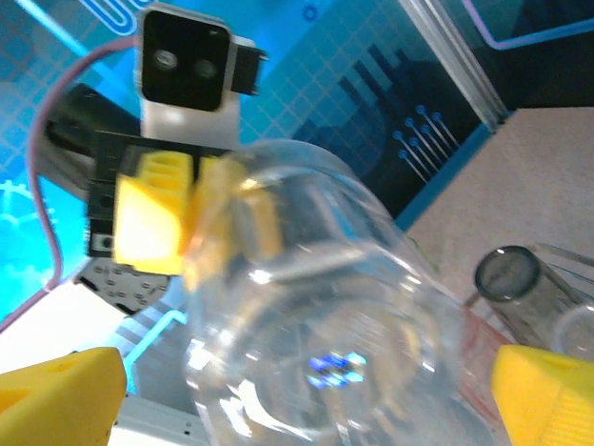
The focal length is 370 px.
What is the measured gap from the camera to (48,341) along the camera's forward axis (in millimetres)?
336

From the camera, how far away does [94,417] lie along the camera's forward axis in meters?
0.08

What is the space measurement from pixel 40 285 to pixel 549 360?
0.80 m

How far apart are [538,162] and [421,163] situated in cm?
24.0

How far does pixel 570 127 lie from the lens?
2.065ft

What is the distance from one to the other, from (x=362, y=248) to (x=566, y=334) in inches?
11.10

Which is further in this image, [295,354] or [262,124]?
[262,124]

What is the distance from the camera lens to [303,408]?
85 mm

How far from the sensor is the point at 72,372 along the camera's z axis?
7.6cm

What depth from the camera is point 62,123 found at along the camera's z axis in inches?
9.33

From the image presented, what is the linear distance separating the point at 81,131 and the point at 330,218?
0.708 feet

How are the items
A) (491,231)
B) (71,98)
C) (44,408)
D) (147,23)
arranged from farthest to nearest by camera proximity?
1. (491,231)
2. (71,98)
3. (147,23)
4. (44,408)

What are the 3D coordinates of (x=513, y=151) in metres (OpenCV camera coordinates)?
(0.409, -0.136, 0.694)

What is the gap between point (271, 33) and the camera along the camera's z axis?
0.67 meters

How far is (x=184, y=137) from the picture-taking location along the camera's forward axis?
0.20 metres

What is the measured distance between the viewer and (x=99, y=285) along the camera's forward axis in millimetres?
298

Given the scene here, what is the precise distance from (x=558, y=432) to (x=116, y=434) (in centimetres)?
48.5

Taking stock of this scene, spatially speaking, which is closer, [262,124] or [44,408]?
[44,408]

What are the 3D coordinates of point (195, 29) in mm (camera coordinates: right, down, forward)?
(-47, -89, 172)

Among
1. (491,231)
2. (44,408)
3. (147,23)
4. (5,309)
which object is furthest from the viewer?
(5,309)

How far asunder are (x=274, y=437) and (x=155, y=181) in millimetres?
102

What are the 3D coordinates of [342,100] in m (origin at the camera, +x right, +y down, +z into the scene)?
(0.090, -0.242, 0.739)

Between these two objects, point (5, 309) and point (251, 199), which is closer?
point (251, 199)
